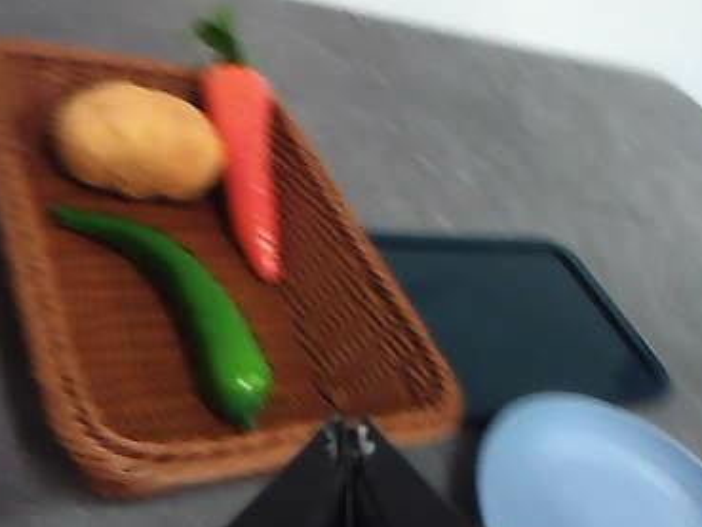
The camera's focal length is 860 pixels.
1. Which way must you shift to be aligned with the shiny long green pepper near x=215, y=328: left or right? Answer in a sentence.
Relative to my fingers, the shiny long green pepper near x=215, y=328 is on my left.
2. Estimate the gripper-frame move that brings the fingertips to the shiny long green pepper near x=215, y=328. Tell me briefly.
You'd move 63 mm left, 96 mm down and 260 mm forward.
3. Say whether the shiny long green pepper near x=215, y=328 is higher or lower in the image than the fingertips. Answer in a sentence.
The shiny long green pepper near x=215, y=328 is higher in the image.
